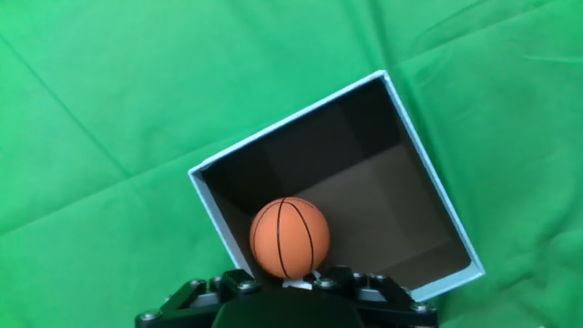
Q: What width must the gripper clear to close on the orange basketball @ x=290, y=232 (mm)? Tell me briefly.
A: Looks like 56 mm.
